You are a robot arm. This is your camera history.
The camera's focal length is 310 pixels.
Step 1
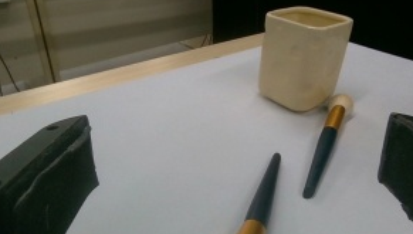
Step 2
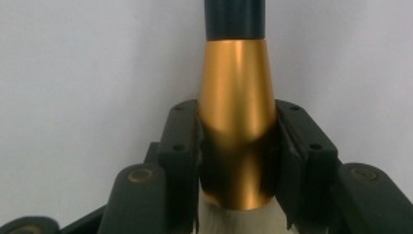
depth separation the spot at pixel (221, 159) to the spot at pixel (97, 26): 3.1 centimetres
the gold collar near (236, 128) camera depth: 7.5 centimetres
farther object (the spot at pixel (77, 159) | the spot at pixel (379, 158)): the spot at pixel (379, 158)
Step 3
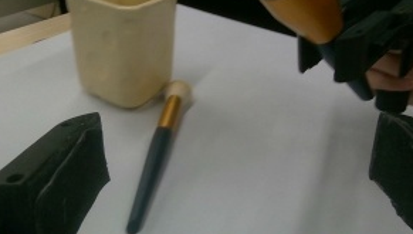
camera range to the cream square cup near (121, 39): 26.4 centimetres
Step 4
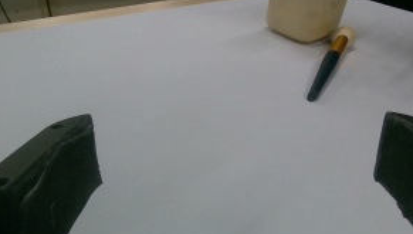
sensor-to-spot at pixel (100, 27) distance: 39.0 centimetres
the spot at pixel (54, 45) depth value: 33.9 centimetres
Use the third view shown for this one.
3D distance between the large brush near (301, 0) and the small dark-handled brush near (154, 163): 18.0 centimetres
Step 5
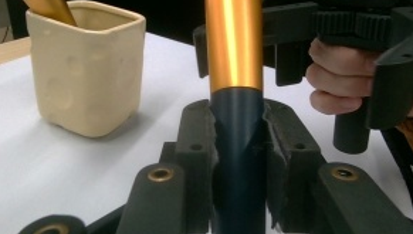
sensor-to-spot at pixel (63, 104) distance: 27.7 centimetres
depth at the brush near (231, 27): 8.5 centimetres
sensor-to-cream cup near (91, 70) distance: 25.3 centimetres
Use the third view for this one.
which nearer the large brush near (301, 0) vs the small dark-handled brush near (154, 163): the large brush
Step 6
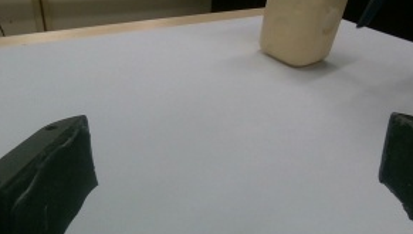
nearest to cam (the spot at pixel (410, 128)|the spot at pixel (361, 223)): the spot at pixel (410, 128)
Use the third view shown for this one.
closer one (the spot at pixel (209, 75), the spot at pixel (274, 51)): the spot at pixel (209, 75)
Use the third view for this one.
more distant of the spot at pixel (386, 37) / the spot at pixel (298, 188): the spot at pixel (298, 188)
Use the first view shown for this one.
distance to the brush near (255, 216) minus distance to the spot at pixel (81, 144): 14.2 centimetres
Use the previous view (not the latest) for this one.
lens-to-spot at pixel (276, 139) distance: 7.6 centimetres
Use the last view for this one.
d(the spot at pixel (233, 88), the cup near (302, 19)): 12.6 centimetres
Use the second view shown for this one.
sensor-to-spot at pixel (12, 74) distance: 10.7 centimetres
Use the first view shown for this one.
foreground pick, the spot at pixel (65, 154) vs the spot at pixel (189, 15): the spot at pixel (65, 154)
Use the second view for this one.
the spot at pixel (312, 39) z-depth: 12.1 centimetres
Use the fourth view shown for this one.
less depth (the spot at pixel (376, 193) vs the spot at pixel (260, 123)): the spot at pixel (376, 193)
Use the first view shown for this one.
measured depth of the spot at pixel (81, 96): 39.8 centimetres
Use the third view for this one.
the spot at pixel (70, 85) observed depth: 33.7 centimetres
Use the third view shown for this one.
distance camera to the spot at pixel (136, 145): 28.0 centimetres
